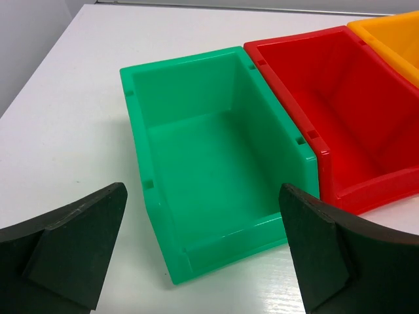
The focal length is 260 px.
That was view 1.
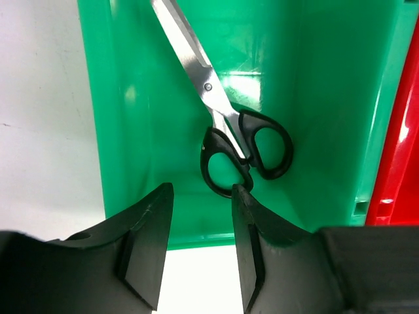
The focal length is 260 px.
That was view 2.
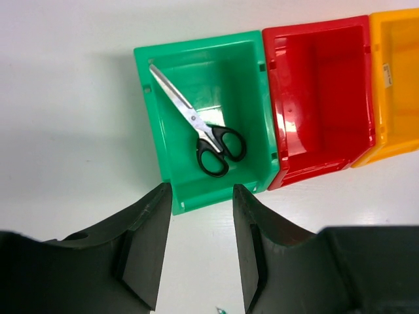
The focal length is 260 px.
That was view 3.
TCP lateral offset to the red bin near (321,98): right 15 cm
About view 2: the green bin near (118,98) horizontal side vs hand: left
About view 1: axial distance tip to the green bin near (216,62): 14 cm
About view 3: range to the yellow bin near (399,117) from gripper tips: 36 cm
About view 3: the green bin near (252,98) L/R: right
